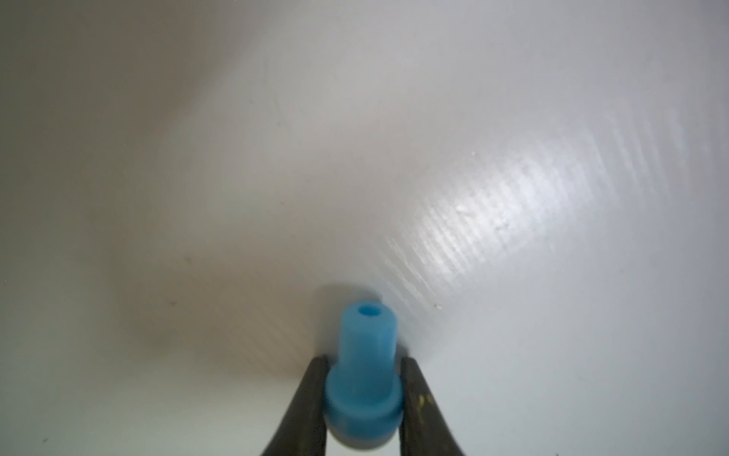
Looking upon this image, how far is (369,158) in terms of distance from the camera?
0.07 meters

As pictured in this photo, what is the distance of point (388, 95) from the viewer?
6.5cm

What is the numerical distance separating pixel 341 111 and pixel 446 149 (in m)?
0.03

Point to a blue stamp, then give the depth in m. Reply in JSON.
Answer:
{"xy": [361, 390], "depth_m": 0.074}

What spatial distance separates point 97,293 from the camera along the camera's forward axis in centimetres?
8.3

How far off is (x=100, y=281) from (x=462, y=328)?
0.12 meters

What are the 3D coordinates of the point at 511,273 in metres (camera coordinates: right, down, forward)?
(0.048, 0.014, 0.083)

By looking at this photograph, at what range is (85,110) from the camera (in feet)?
0.21

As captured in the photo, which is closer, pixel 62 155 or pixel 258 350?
pixel 62 155

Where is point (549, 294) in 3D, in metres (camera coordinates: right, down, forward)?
(0.063, 0.021, 0.085)

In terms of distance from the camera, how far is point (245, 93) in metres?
0.07

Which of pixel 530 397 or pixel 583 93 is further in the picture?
pixel 530 397

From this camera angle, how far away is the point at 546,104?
66mm

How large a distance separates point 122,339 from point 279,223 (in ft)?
0.24

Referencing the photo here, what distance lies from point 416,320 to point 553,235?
5.1 cm

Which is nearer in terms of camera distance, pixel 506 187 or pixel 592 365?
pixel 506 187

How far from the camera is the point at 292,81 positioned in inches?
2.52

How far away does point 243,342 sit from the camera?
0.09m
